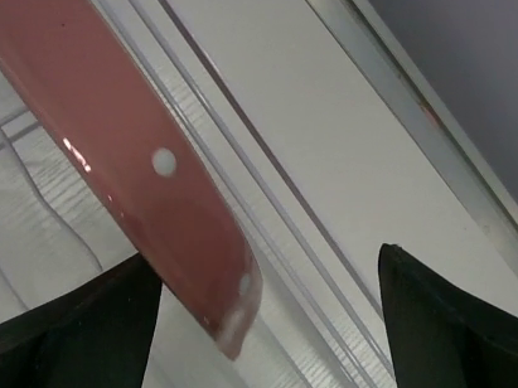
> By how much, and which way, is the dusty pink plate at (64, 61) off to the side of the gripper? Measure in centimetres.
Around 4.3 cm left.
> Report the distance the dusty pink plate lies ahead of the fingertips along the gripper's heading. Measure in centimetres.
1.0 cm or so.
